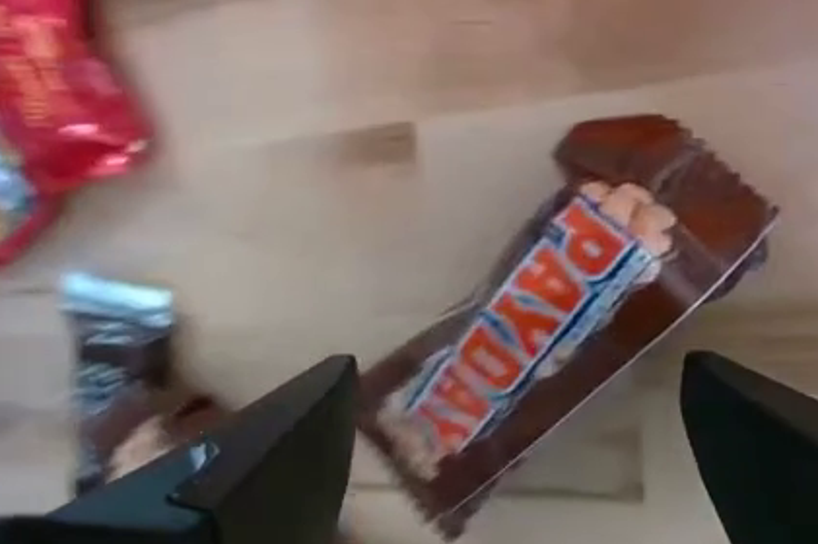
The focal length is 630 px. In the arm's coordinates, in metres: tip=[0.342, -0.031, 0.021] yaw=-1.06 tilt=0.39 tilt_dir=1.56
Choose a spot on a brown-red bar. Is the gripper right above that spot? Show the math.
Brown-red bar: at (558, 331)
Going straight down, the gripper lands at: (542, 380)
Offset right in the image ≈ 0.003 m
Offset up in the image ≈ 0.010 m
Image right, in the arm's axes = (cos(yaw), sin(yaw)) = (cos(-1.06), sin(-1.06)) = (0.489, -0.872)
Image up, in the arm's axes = (-sin(yaw), cos(yaw)) = (0.872, 0.489)
Move = offset right × image right + offset up × image up = 0.003 × (0.489, -0.872) + 0.010 × (0.872, 0.489) = (0.010, 0.002) m
Target = tip + move = (0.342, -0.031) + (0.010, 0.002) = (0.352, -0.029) m
Length of the move = √(0.010² + 0.002²) = 0.010 m
Lined up (within 0.02 m)? 0.010 < 0.02, so yes
